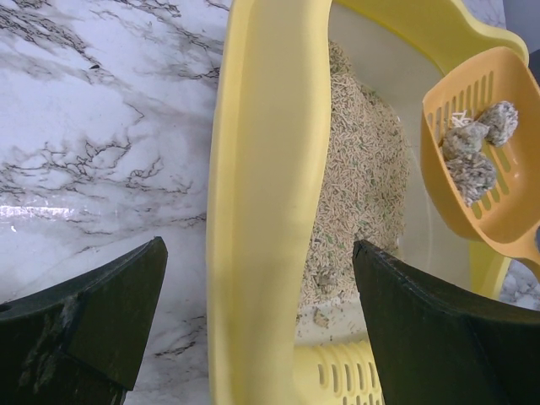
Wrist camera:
The approach-axis offset between the TCP and the beige litter at x=366, y=172 is 17cm.
The gap between the jaw tips and the small orange plastic scoop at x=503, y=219 is about 16cm.
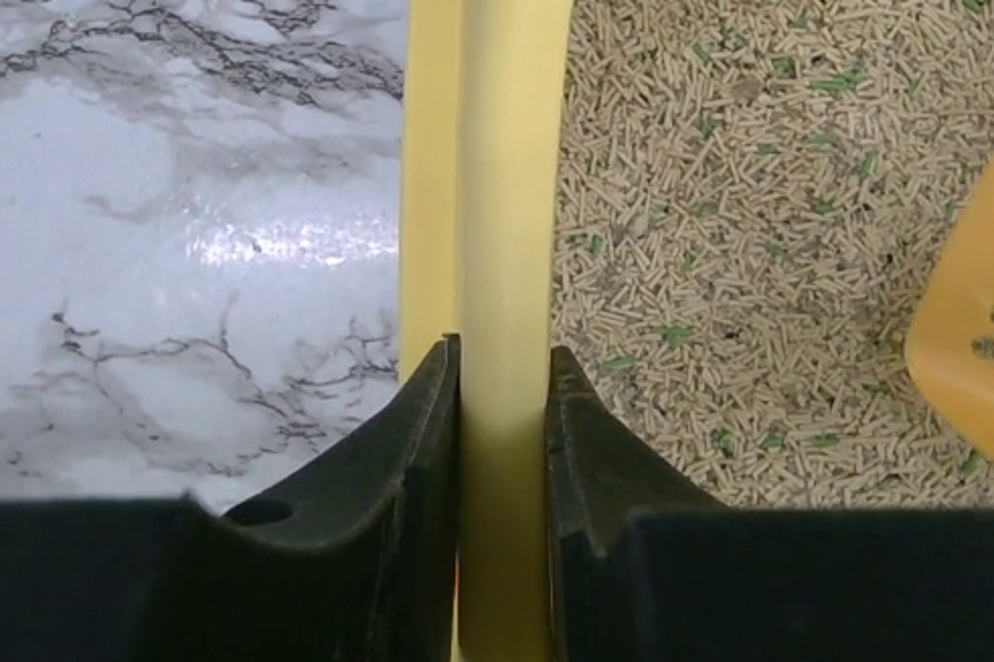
The approach-axis offset between the TCP and the beige litter is 12cm.
